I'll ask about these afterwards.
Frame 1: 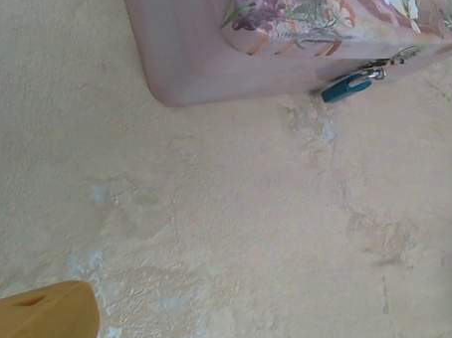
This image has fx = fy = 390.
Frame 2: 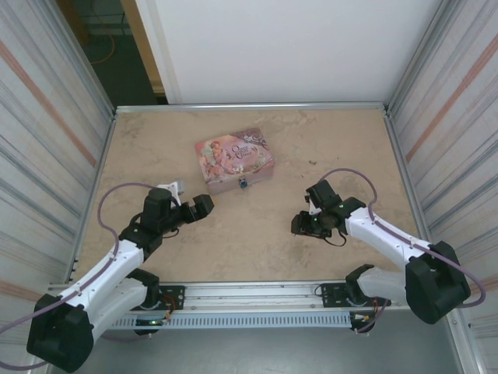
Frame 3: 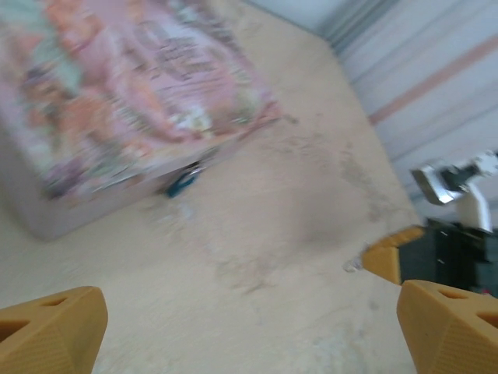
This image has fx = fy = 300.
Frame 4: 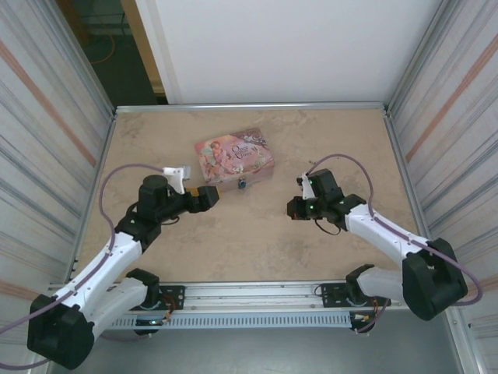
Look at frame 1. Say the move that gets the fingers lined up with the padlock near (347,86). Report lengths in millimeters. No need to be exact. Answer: right 40, up 2
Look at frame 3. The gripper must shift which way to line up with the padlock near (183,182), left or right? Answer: left
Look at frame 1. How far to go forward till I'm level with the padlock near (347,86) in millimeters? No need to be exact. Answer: 169
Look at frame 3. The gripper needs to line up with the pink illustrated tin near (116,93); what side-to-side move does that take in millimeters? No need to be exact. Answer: left 90
